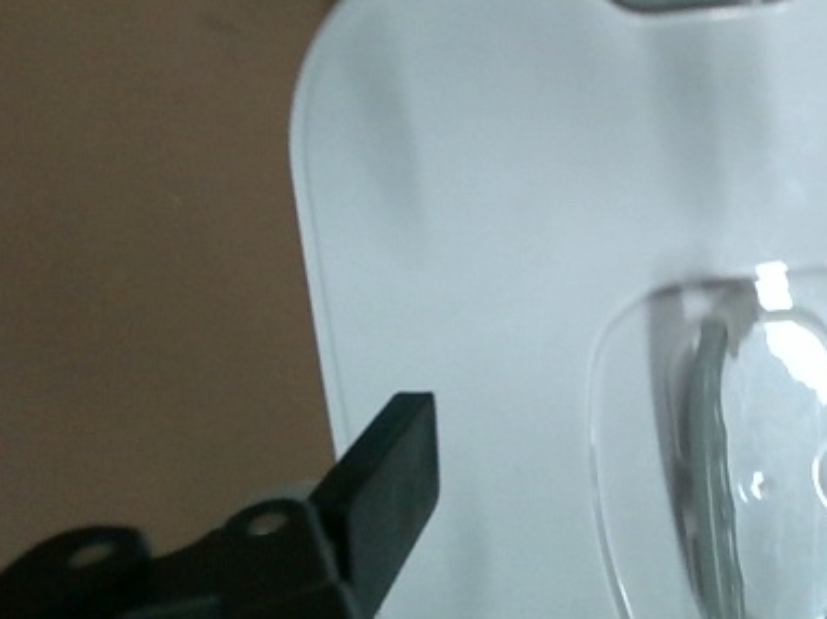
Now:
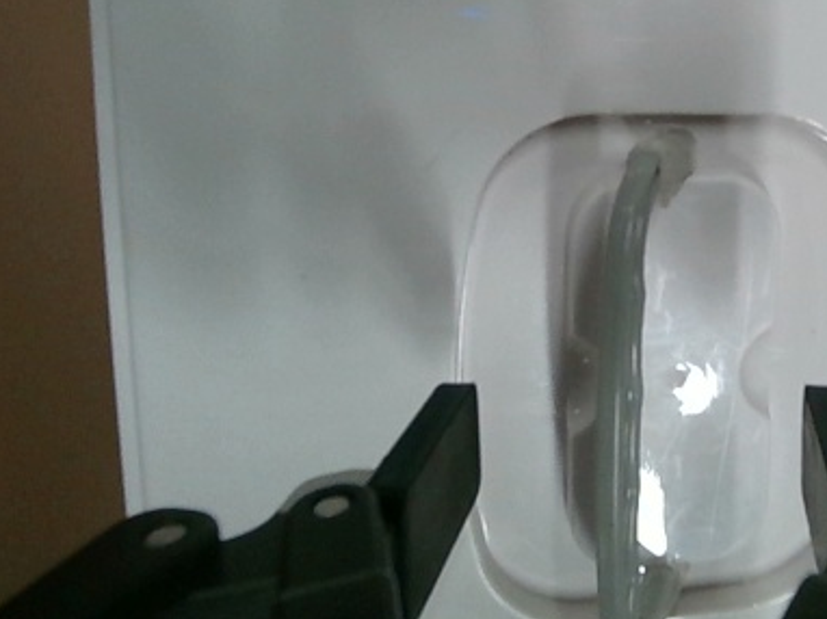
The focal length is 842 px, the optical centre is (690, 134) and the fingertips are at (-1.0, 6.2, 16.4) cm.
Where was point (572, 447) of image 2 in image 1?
[690, 544]
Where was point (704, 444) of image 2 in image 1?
[798, 536]
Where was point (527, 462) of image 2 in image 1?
[657, 560]
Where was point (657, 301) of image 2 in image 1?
[742, 425]
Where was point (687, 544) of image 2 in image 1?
out of view
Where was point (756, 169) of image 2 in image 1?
[814, 311]
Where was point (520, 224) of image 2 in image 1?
[630, 374]
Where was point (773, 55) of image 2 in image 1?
[814, 220]
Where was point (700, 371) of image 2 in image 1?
[786, 477]
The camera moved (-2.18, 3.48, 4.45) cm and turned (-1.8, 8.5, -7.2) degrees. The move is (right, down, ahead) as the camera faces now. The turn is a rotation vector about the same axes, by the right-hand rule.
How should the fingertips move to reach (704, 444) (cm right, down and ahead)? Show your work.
Match in image 1: (798, 536)
Lens distortion: small
With the camera's turn undone = (798, 536) rotated by (1.8, -8.5, 7.2) degrees = (624, 505)
Disparity in x = 624 − 704 = -80 px
Pixels from centre = 624 − 690 = -66 px
Depth = (focal length × move right − pixels from centre × move ahead) / disparity = (842 × (-2.18) − (-66) × 4.45) / (-80) = (-1835.56 − (-293.7)) / (-80) = -1541.86 / (-80) = 19.3 cm
Right of the camera = (x − centre x) × depth / focal length = (704 − 690) × 19.3 / 842 = 0.3 cm
Down from the camera = (y − centre y) × depth / focal length = (444 − 134) × 19.3 / 842 = 7.1 cm
From the fingertips = (right, down, depth) − fingertips = (0.3, 7.1, 19.3) − (-1.0, 6.2, 16.4) = (1.3, 0.9, 2.9) cm
Between the fingers? no
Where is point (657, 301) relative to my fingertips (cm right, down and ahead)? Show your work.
Match in image 1: (742, 425)
Lens distortion: small
With the camera's turn undone = (742, 425) rotated by (1.8, -8.5, 7.2) degrees = (582, 393)
Disparity in y = 393 − 301 = 92 px
Pixels from centre = 393 − 134 = 259 px
Depth = (focal length × move down − pixels from centre × move ahead) / disparity = (842 × 3.48 − 259 × 4.45) / 92 = (2930.16 − 1152.55) / 92 = 1777.61 / 92 = 19.3 cm
Right of the camera = (x − centre x) × depth / focal length = (657 − 690) × 19.3 / 842 = -0.8 cm
Down from the camera = (y − centre y) × depth / focal length = (301 − 134) × 19.3 / 842 = 3.8 cm
From the fingertips = (right, down, depth) − fingertips = (-0.8, 3.8, 19.3) − (-1.0, 6.2, 16.4) = (0.2, -2.4, 2.9) cm
Between the fingers? no
